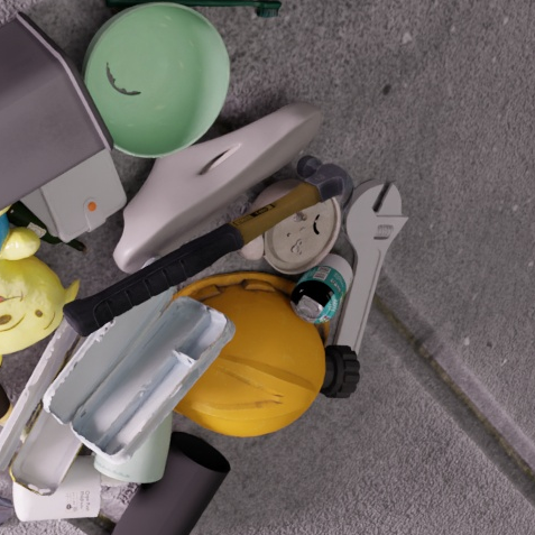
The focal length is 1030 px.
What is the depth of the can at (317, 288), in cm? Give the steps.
Opposite edges: (339, 255), (305, 320)
Physical span parallel to the image plane ≈ 8.6 cm
Apparent span = √((339 - 305)² + (320 - 255)²) = 73 px
Distance from the camera = focal length × physical span / apparent span = 1030 × 8.6 / 73 = 121.3 cm
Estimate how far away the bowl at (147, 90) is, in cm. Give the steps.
Opposite edges: (156, 2), (156, 158)
Physical span parallel to the image plane ≈ 15.4 cm
Apparent span = 158 - 2 = 156 px
Distance from the camera = focal length × physical span / apparent span = 1030 × 15.4 / 156 = 101.7 cm
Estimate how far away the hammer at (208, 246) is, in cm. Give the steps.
Opposite edges: (65, 317), (341, 167)
Physical span parallel to the image plane ≈ 32.3 cm
Apparent span = √((341 - 65)² + (317 - 167)²) = 314 px
Distance from the camera = focal length × physical span / apparent span = 1030 × 32.3 / 314 = 106.0 cm
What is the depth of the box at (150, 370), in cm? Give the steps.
Opposite edges: (194, 300), (76, 440)
Physical span parallel to the image plane ≈ 19.5 cm
Apparent span = √((194 - 76)² + (440 - 300)²) = 183 px
Distance from the camera = focal length × physical span / apparent span = 1030 × 19.5 / 183 = 109.8 cm
